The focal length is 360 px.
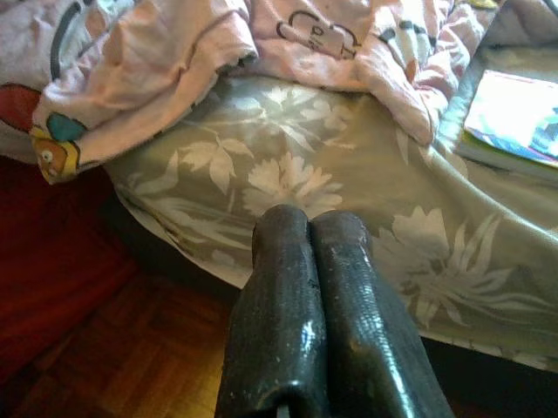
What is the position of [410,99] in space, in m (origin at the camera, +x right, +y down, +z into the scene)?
(0.121, -0.101, 0.321)

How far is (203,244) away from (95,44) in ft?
0.940

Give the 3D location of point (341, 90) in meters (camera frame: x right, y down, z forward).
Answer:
(0.070, -0.135, 0.395)

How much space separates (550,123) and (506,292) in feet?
0.571

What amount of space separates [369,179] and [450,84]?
131 mm

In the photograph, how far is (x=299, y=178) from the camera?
35.5cm

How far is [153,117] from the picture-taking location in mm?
396

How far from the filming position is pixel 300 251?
0.240 ft

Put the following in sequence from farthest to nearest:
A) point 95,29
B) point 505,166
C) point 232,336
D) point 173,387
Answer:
1. point 173,387
2. point 95,29
3. point 505,166
4. point 232,336

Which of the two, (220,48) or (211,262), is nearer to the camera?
(220,48)

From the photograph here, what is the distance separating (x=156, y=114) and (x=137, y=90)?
1.27 inches

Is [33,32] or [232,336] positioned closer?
[232,336]

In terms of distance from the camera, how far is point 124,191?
1.622 feet

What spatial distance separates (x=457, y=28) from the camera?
378 millimetres

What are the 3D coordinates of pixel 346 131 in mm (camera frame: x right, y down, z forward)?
(69, -81, 360)

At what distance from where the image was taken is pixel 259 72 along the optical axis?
42.1 centimetres

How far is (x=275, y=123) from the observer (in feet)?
1.237

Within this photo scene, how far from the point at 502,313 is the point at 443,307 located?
5.3 cm

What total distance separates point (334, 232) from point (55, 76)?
47.0 centimetres

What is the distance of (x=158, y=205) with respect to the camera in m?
0.458

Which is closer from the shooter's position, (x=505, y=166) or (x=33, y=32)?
(x=505, y=166)

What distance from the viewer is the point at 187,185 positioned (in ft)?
1.335

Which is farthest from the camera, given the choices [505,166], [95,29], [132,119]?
[95,29]
